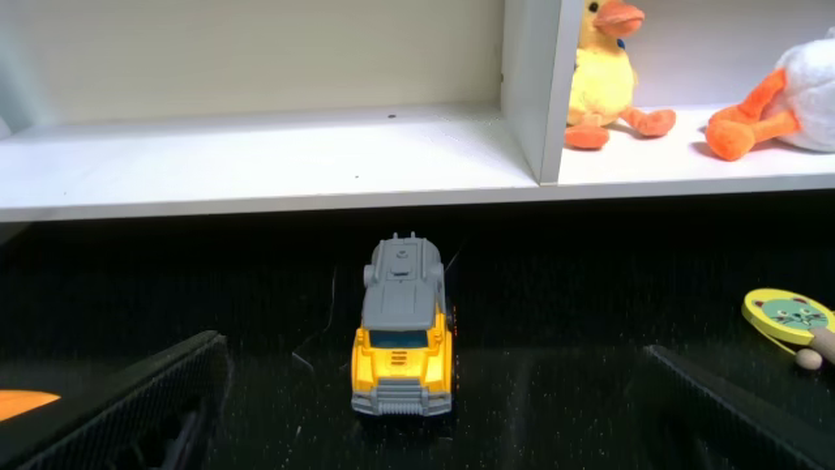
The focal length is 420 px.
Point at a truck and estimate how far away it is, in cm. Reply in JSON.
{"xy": [401, 332], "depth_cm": 22.6}
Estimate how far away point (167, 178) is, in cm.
33.9
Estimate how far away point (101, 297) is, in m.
0.36
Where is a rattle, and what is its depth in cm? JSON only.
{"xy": [789, 320], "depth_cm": 27.2}
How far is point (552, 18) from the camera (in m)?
0.25
